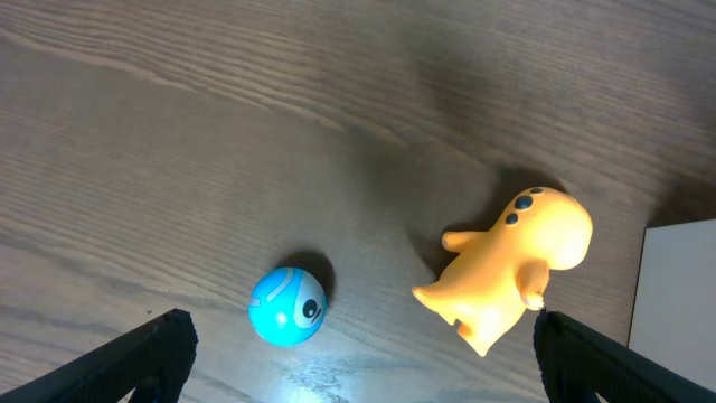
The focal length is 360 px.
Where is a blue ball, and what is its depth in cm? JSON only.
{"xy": [289, 305], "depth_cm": 26.1}
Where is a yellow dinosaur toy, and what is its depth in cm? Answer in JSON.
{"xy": [509, 266], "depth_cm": 25.7}
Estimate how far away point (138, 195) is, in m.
0.34
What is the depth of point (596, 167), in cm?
32.9
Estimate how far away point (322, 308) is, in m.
0.28
